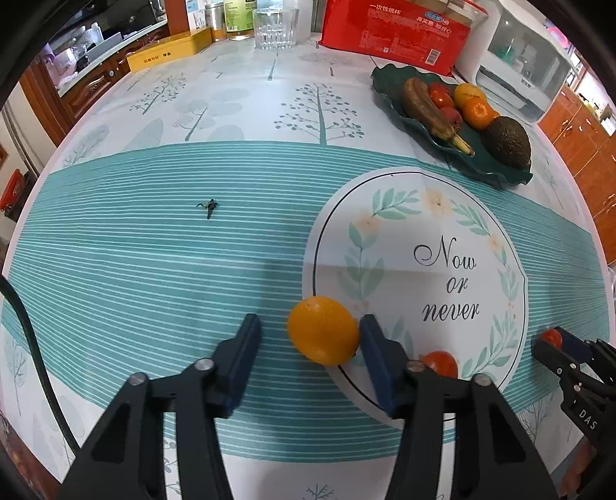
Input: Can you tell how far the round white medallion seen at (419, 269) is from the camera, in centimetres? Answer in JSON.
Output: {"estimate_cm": 14.4}
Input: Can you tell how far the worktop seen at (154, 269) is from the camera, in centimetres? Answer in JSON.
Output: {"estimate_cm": 13.2}
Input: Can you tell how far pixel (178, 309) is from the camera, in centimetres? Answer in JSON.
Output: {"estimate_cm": 12.4}
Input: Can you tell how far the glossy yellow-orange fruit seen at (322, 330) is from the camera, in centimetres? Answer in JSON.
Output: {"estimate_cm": 10.0}
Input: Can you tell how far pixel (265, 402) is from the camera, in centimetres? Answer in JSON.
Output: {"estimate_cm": 10.9}
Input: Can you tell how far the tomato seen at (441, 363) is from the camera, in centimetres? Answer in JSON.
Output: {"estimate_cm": 10.2}
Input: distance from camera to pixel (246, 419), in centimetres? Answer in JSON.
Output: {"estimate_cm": 10.4}
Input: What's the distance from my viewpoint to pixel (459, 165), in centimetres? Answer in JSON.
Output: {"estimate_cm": 19.2}
